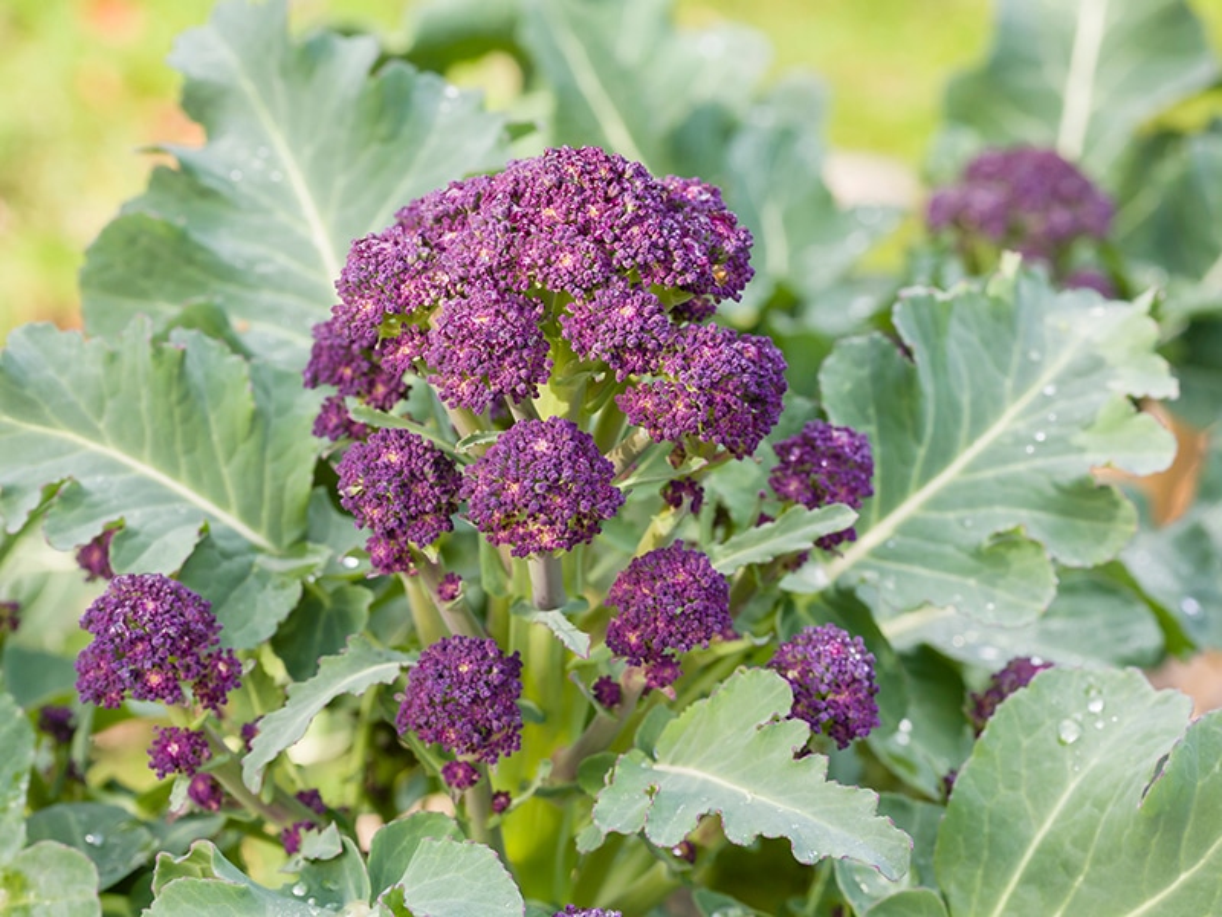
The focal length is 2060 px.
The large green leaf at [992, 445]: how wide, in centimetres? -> 10.2 cm.
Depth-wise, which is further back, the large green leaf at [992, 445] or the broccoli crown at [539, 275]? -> The large green leaf.
